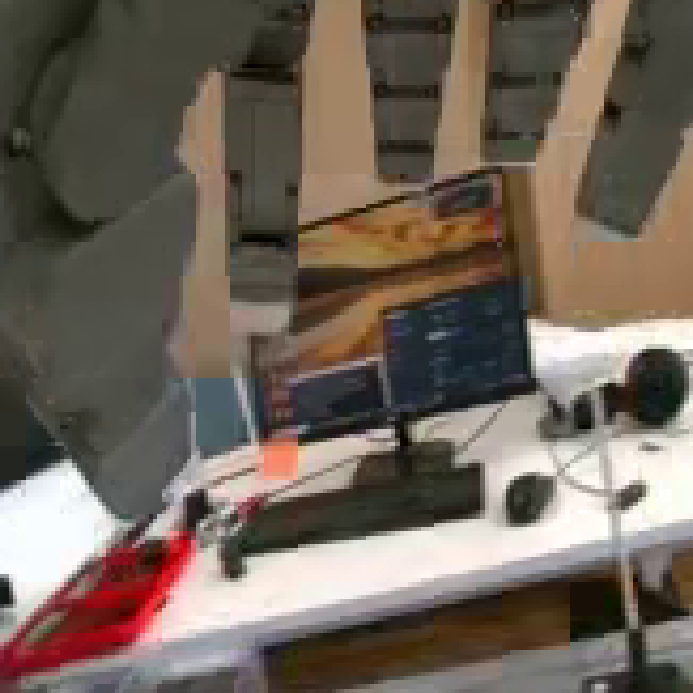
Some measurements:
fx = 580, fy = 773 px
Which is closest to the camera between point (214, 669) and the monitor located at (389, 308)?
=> point (214, 669)
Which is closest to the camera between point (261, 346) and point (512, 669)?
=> point (512, 669)
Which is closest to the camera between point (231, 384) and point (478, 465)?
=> point (478, 465)
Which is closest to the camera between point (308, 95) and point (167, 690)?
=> point (167, 690)
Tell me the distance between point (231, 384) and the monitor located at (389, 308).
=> 62.6 inches
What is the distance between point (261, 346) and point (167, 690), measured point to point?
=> 29.2 inches
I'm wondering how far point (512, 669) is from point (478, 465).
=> 22.4 inches
